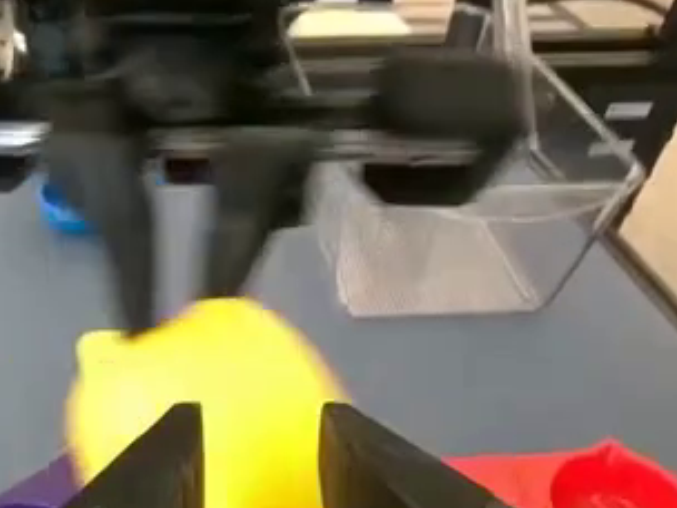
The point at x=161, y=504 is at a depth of 7 cm.
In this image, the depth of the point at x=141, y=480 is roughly 7 cm.
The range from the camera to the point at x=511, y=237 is 42 cm.
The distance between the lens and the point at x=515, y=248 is 42 cm.
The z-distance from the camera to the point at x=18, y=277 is 41 cm.
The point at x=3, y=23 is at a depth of 63 cm.
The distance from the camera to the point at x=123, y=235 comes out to 19 cm.
